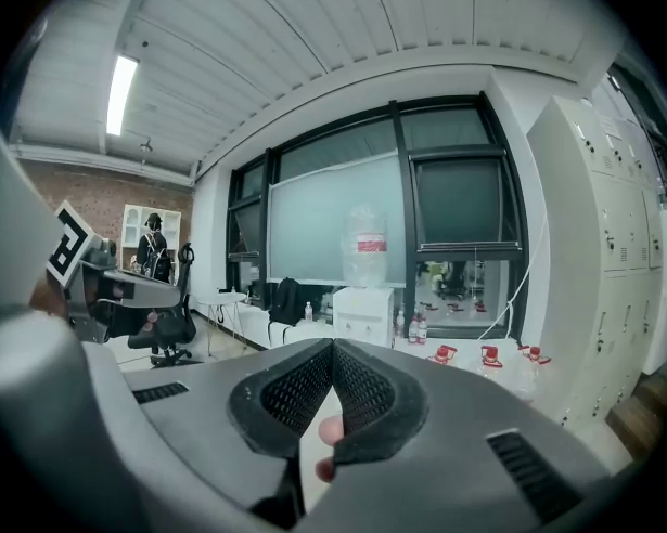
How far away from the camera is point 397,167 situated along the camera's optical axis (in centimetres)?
127.5

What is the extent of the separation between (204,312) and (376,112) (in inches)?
149.27

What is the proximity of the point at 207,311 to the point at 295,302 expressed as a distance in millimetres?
1895

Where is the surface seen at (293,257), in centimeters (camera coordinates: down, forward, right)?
(-10.4, 184.9, -46.1)

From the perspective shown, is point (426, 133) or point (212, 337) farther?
point (212, 337)

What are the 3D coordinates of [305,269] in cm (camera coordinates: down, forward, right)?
(3.1, 178.0, -30.9)

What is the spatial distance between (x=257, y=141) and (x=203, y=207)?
5.240 ft

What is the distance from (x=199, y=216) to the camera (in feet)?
8.076

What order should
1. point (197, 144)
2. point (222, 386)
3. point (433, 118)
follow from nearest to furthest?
1. point (222, 386)
2. point (433, 118)
3. point (197, 144)

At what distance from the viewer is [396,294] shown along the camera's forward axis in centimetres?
132.7

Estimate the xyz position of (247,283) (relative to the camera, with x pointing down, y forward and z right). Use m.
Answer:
(0.268, 2.358, -1.317)

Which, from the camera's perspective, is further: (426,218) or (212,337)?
(212,337)

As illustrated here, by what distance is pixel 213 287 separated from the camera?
87.63 inches

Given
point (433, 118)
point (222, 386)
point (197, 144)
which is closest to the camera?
point (222, 386)

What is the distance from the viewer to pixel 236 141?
175.1cm

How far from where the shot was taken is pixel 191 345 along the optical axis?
1.558m

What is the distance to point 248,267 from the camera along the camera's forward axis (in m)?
2.336

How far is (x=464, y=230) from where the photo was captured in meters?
1.076

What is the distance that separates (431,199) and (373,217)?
757mm

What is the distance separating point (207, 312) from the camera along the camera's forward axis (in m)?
2.327

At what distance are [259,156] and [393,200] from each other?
6.923ft

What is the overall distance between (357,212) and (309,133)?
1.619 metres
